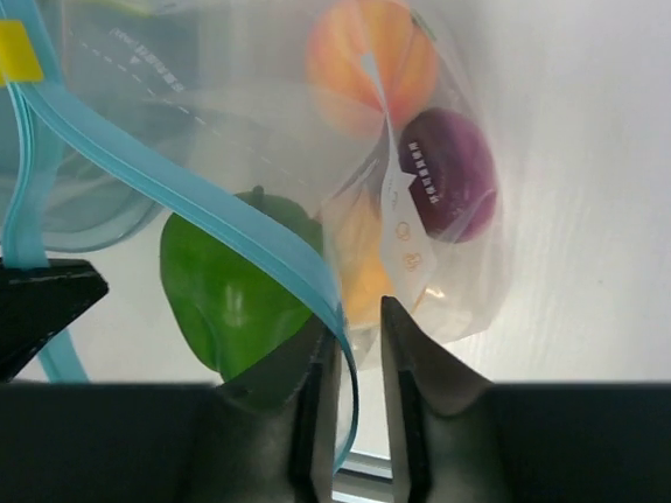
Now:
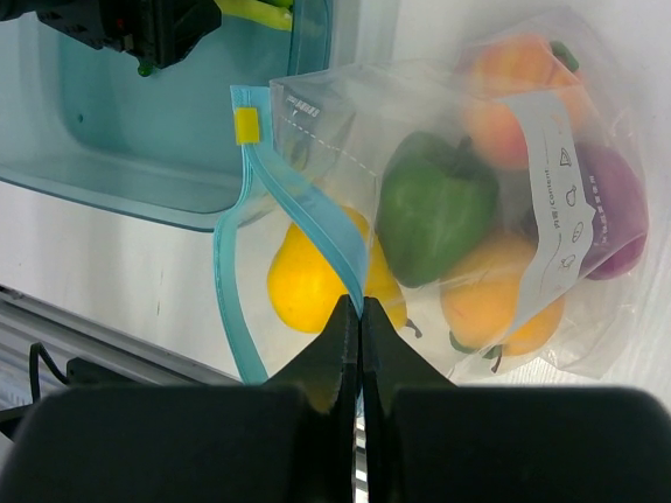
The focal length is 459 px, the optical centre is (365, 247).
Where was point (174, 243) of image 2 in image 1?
hidden
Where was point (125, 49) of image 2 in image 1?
moved
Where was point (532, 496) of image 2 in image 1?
on the gripper
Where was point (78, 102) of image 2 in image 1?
out of view
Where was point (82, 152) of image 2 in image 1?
out of view
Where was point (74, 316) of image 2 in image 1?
out of view
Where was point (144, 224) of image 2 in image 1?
hidden
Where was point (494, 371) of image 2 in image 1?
hidden
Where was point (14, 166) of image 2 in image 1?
out of view
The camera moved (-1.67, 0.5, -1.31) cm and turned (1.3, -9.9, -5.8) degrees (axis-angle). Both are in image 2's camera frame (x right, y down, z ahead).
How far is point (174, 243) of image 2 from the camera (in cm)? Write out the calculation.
In image 1: hidden, so can't triangulate
Depth ≈ 44.8 cm
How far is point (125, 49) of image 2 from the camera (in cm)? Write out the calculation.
In image 1: it moved, so can't triangulate
Depth ≈ 28.4 cm
